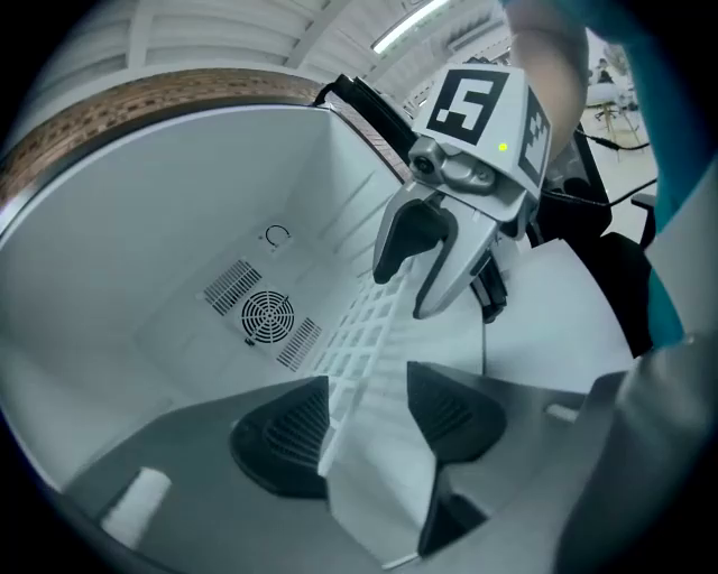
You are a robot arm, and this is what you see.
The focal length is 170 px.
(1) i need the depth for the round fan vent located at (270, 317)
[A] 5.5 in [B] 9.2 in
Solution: [B] 9.2 in
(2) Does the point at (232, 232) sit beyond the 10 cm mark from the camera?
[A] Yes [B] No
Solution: [A] Yes
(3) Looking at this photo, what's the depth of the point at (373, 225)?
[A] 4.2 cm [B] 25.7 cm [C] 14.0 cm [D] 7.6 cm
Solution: [B] 25.7 cm
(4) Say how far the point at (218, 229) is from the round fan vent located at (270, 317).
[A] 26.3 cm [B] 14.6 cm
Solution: [B] 14.6 cm
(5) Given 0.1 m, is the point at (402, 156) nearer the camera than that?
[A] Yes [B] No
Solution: [B] No
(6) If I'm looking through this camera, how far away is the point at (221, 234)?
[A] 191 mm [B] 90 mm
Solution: [A] 191 mm
